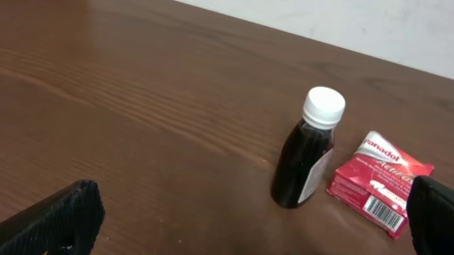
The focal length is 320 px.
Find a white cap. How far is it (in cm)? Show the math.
Location: (323, 109)
Edges: (317, 128), (330, 89)
Apparent size = √((330 − 317)² + (128 − 89)²) = 41 px
True size ≈ 3.2 cm
Distance = focal length × true size / apparent size = 320 × 3.2 / 41 = 25.0 cm
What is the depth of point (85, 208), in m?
0.087
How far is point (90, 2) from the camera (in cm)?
59.4
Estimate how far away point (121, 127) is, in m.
0.341
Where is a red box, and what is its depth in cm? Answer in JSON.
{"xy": [371, 182], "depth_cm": 28.6}
